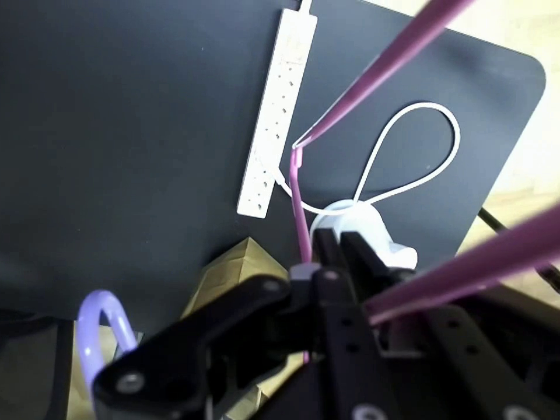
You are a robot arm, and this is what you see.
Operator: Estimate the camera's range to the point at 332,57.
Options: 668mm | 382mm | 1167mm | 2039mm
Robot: 668mm
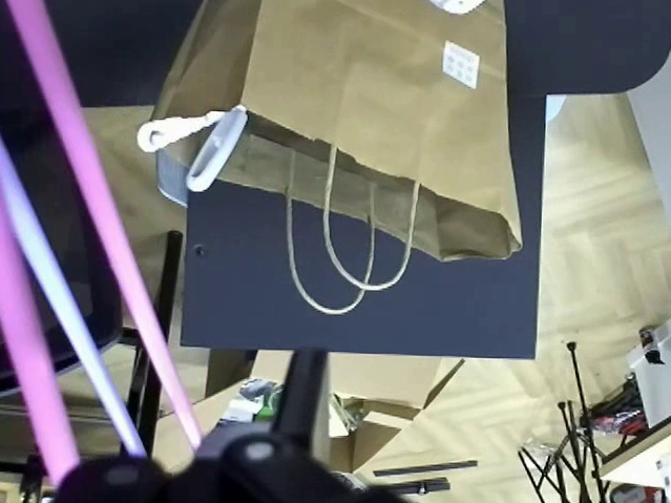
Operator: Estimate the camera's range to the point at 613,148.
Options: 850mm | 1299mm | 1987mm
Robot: 1987mm
